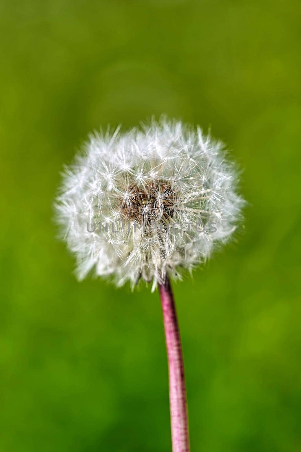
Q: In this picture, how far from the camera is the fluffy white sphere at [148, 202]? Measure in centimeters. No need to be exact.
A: 12 cm
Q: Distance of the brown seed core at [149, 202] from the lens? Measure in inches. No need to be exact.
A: 5 in
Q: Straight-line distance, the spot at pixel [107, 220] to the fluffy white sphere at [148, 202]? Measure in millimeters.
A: 11 mm
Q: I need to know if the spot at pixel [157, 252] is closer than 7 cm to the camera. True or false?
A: false
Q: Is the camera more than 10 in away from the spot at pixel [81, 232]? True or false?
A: false
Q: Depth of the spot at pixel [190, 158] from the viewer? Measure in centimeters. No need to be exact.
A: 13 cm
